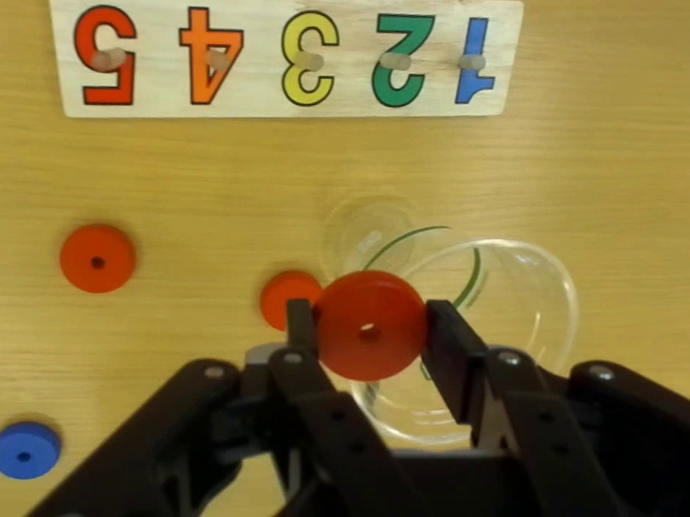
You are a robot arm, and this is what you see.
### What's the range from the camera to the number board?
~232 millimeters

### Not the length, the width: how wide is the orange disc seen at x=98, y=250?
~37 millimeters

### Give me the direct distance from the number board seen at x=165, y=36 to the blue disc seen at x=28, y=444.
~242 millimeters

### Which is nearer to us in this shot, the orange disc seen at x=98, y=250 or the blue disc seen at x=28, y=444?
the orange disc

